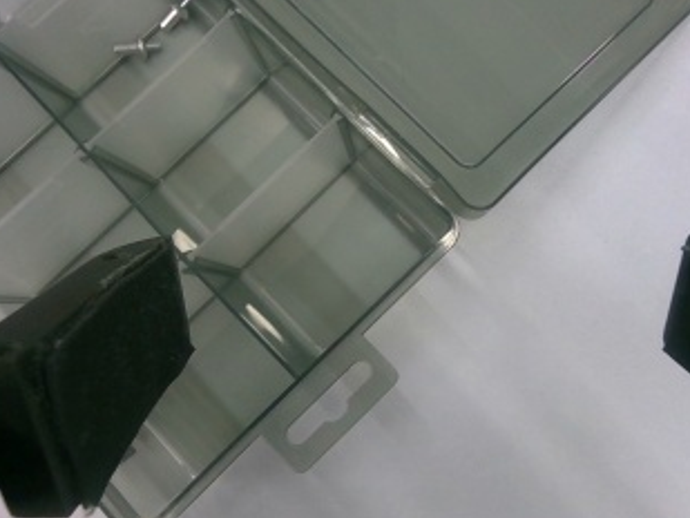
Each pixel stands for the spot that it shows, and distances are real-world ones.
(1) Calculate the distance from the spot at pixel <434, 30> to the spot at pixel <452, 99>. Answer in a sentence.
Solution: The direct distance between the spot at pixel <434, 30> and the spot at pixel <452, 99> works out to 2.9 cm.
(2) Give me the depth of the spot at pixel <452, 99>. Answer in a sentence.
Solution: In this image, the depth of the spot at pixel <452, 99> is roughly 18.2 cm.
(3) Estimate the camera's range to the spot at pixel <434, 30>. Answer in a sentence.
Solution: The camera is separated from the spot at pixel <434, 30> by 18.6 cm.
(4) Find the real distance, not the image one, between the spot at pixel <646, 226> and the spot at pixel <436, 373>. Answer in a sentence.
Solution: The estimated distance from the spot at pixel <436, 373> to the spot at pixel <646, 226> is 9.5 cm.
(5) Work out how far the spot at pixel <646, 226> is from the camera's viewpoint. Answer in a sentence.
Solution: Relative to the camera, the spot at pixel <646, 226> sits at a depth of 17.0 cm.
